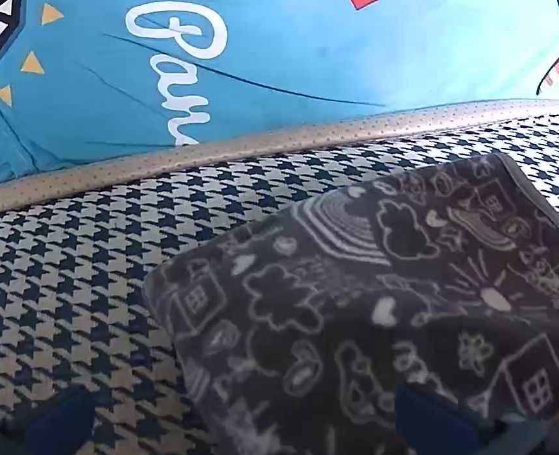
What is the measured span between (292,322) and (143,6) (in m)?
0.311

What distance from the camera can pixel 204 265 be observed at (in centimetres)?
22.1

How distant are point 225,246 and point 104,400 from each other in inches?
4.22

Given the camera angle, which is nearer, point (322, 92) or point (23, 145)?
point (23, 145)

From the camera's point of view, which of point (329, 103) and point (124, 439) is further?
point (329, 103)

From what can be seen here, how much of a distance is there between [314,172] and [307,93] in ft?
0.290

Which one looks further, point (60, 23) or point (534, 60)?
point (534, 60)

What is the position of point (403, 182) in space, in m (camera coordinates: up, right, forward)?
(0.026, 0.069, 0.266)

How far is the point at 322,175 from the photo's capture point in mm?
378

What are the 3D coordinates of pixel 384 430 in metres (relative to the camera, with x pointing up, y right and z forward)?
(-0.068, 0.037, 0.153)

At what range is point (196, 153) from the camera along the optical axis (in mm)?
398

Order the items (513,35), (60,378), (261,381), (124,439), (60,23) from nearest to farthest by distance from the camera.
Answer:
1. (261,381)
2. (124,439)
3. (60,378)
4. (60,23)
5. (513,35)

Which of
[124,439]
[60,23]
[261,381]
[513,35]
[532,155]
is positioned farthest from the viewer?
[513,35]

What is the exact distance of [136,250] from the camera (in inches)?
12.47

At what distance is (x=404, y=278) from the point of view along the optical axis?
0.667 ft

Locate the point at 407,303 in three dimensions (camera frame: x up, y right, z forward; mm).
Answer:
(-29, 50, 181)

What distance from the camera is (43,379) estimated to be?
0.793ft

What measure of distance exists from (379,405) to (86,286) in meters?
0.211

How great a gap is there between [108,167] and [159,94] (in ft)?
0.248

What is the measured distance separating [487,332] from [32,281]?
278 millimetres

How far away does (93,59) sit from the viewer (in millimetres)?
365

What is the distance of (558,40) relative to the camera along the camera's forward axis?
47.3cm

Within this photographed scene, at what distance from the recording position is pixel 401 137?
43.5 centimetres
